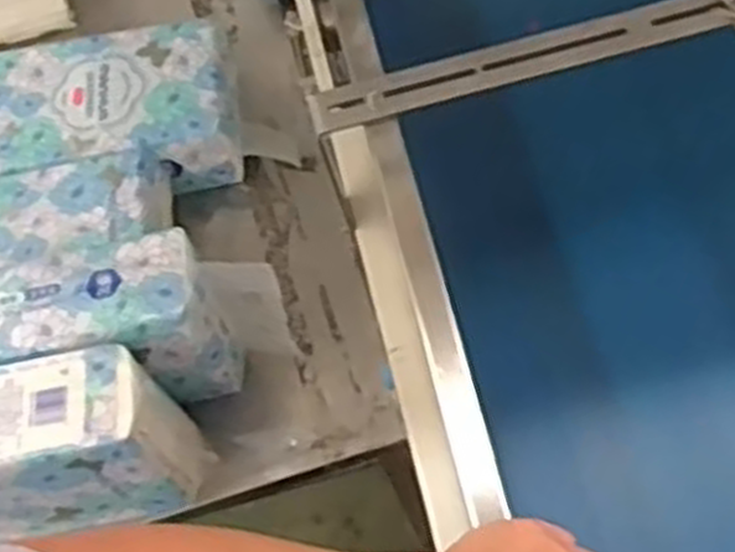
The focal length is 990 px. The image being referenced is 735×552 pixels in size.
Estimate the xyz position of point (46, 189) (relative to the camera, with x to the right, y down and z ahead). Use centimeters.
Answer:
(-30.7, -8.2, 101.2)

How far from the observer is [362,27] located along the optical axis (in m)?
0.859

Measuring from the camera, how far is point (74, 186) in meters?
1.009

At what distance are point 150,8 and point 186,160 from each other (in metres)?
0.345

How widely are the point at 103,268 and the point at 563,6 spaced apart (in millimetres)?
575

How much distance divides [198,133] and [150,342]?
26.6cm

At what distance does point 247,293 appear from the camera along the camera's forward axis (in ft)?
2.871

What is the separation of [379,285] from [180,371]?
19.4 cm

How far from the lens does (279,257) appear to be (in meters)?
1.022

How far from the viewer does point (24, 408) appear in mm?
812

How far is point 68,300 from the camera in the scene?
0.855 m

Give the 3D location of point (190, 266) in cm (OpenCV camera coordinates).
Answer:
(-14.6, -0.7, 86.0)

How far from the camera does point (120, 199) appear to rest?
0.987 m

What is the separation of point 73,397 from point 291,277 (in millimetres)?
270

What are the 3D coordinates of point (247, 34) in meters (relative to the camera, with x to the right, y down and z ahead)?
(-0.138, -0.288, 1.227)

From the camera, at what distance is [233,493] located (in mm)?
915

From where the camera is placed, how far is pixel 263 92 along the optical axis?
109.8cm
